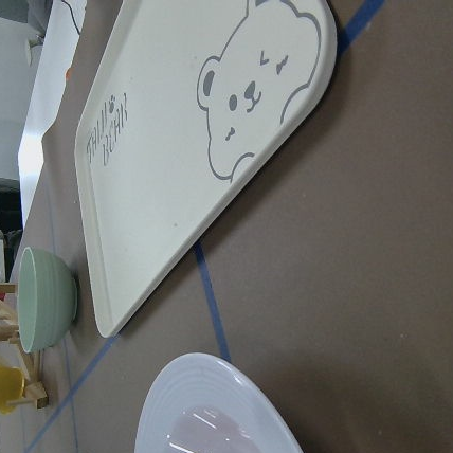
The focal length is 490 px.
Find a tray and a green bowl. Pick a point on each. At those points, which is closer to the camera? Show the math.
Tray: at (205, 84), depth ≈ 34.0 cm
Green bowl: at (48, 288), depth ≈ 58.0 cm
Compare the depths: 34.0 < 58.0
Answer: tray
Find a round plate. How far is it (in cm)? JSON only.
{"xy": [215, 445], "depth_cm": 29.2}
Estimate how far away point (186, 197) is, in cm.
36.1
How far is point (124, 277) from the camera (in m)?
0.47
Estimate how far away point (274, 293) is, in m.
0.27
